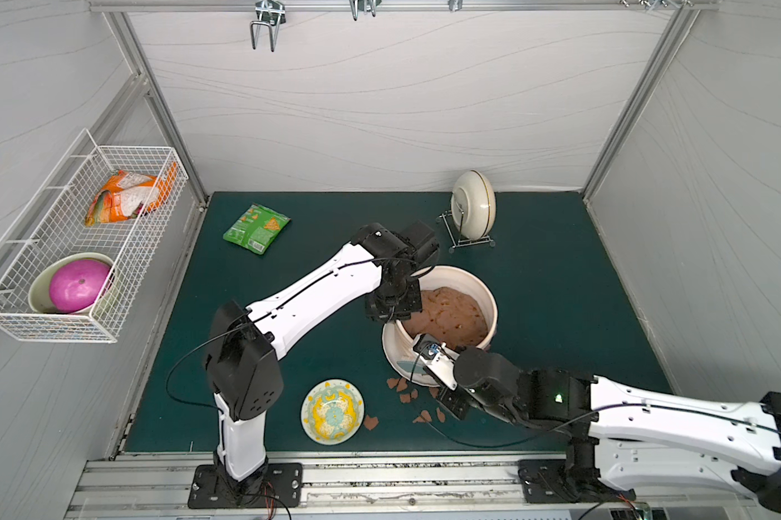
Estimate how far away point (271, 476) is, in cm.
75.4
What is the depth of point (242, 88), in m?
1.005
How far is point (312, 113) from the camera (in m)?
1.076
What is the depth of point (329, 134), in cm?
112.5
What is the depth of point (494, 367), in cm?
52.1
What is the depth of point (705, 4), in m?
0.803
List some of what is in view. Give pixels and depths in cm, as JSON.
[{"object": "white wire basket", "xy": [74, 269], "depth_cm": 59.3}, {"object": "metal double hook", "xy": [269, 10], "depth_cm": 79.6}, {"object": "yellow patterned small plate", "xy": [333, 408], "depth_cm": 83.1}, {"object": "pale green bowl", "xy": [40, 299], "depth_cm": 58.4}, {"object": "aluminium top rail", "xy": [242, 1], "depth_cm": 79.4}, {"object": "cream plate on stand", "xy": [473, 202], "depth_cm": 99.0}]
